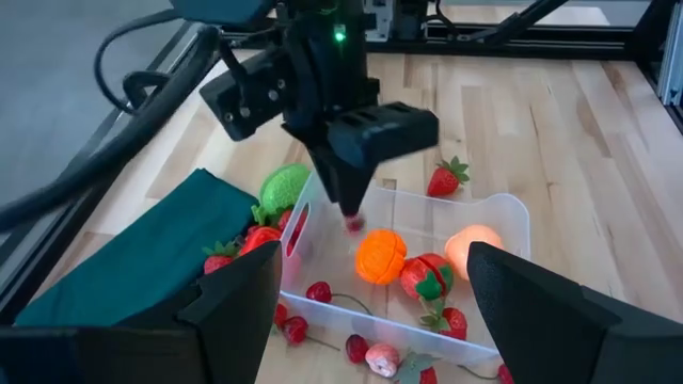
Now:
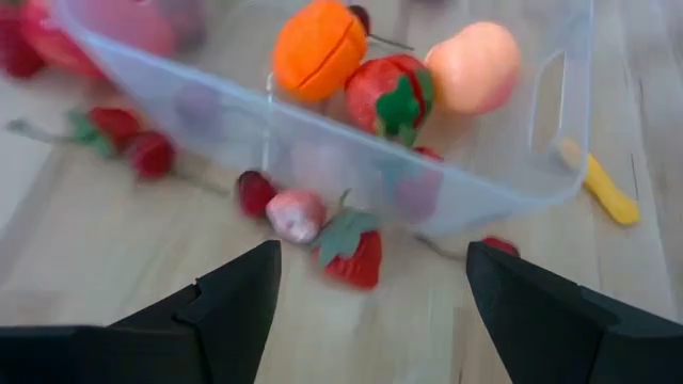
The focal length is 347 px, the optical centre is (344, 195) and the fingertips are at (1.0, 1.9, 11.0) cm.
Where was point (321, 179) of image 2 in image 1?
[393, 339]
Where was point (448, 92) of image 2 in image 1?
[460, 271]
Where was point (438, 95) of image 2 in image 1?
[454, 272]
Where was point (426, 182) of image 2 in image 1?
[457, 335]
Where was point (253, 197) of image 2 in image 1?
[357, 353]
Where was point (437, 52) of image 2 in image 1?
[450, 245]
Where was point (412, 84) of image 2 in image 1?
[435, 274]
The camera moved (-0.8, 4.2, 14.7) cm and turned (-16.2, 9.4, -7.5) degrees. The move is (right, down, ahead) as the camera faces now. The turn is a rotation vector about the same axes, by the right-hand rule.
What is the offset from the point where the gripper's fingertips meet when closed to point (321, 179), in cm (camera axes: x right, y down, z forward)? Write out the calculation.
Match in image 1: (393, 339)
Lens distortion: small
Corrected for the turn = (393, 339) rotated by (16.2, -9.4, 7.5) degrees = (323, 234)
Disparity in y = 234 - 179 = 55 px
Pixels from centre = 234 - 195 = 39 px
Depth = (focal length * move down - pixels from centre * move ahead) / disparity = (347 * 4.2 - 39 * 14.7) / 55 = (1457.4 - 573.3) / 55 = 884.1 / 55 = 16.1 cm
Right of the camera = (x - centre x) * depth / focal length = (321 - 344) * 16.1 / 347 = -1.1 cm
Down from the camera = (y - centre y) * depth / focal length = (179 - 195) * 16.1 / 347 = -0.7 cm
Offset = (right, down, depth) - fingertips = (-1.1, -0.7, 16.1) - (1.0, 1.9, 11.0) = (-2.1, -2.6, 5.1) cm
Is that point where the fingertips would close? no
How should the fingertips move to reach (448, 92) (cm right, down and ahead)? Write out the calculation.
Match in image 1: (460, 271)
Lens distortion: small
Corrected for the turn = (460, 271) rotated by (16.2, -9.4, 7.5) degrees = (393, 181)
Disparity in y = 181 - 92 = 89 px
Pixels from centre = 181 - 195 = -14 px
Depth = (focal length * move down - pixels from centre * move ahead) / disparity = (347 * 4.2 - (-14) * 14.7) / 89 = (1457.4 - (-205.8)) / 89 = 1663.2 / 89 = 18.7 cm
Right of the camera = (x - centre x) * depth / focal length = (448 - 344) * 18.7 / 347 = 5.6 cm
Down from the camera = (y - centre y) * depth / focal length = (92 - 195) * 18.7 / 347 = -5.6 cm
Offset = (right, down, depth) - fingertips = (5.6, -5.6, 18.7) - (1.0, 1.9, 11.0) = (4.6, -7.5, 7.7) cm
Is that point where the fingertips would close? no
